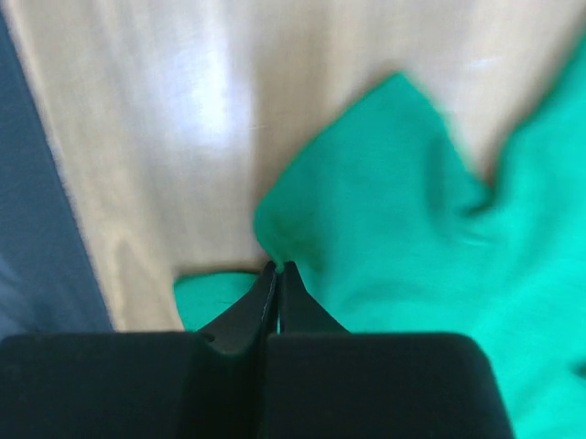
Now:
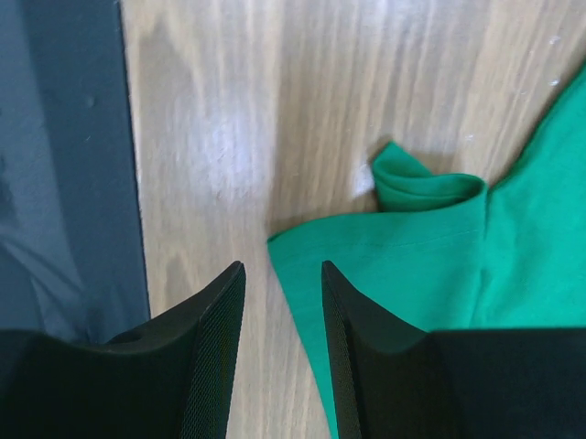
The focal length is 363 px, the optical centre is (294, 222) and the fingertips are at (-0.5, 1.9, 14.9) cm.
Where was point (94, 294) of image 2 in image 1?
[38, 289]
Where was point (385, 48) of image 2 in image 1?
out of view
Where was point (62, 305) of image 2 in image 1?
[2, 302]
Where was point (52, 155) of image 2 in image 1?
out of view
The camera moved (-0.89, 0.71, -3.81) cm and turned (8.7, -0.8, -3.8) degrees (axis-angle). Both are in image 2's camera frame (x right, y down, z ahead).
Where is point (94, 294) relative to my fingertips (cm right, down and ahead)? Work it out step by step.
Same point in image 1: (38, 289)
Lens distortion: small
With the camera's turn undone = (38, 289) rotated by (-8.7, 0.8, 3.8) degrees = (30, 329)
Disparity in x = 30 - 94 = -64 px
Pixels from centre = 30 - 294 = -264 px
Depth = (focal length * move right - pixels from centre * move ahead) / disparity = (363 * (-0.89) - (-264) * (-3.81)) / (-64) = (-323.07 - 1005.84) / (-64) = -1328.91 / (-64) = 20.8 cm
Right of the camera: about -11.6 cm
Down from the camera: about 4.2 cm
Offset = (right, down, depth) - fingertips = (-11.6, 4.2, 20.8) - (-0.5, 1.9, 14.9) = (-11.1, 2.3, 5.9) cm
Between the fingers? no
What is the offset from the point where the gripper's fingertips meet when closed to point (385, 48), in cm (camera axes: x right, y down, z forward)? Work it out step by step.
Same point in image 1: out of view, so can't triangulate
Depth by eye: about 13.9 cm
Right of the camera = (x - centre x) * depth / focal length = (385 - 294) * 13.9 / 363 = 3.5 cm
Down from the camera = (y - centre y) * depth / focal length = (48 - 222) * 13.9 / 363 = -6.7 cm
Offset = (right, down, depth) - fingertips = (3.5, -6.7, 13.9) - (-0.5, 1.9, 14.9) = (4.0, -8.6, -1.0) cm
Between the fingers? no
